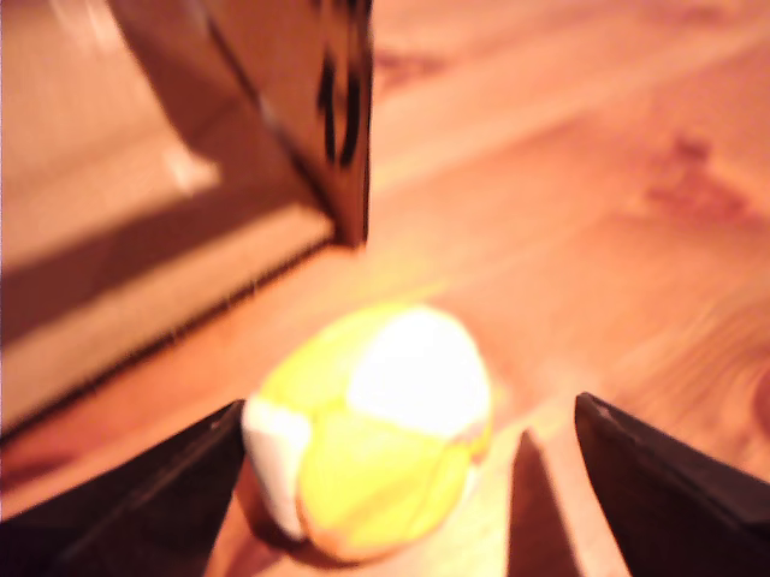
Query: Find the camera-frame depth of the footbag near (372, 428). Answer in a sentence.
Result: The depth of the footbag near (372, 428) is 4.0 inches.
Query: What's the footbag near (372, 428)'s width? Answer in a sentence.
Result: The footbag near (372, 428) is approximately 2.0 inches in width.
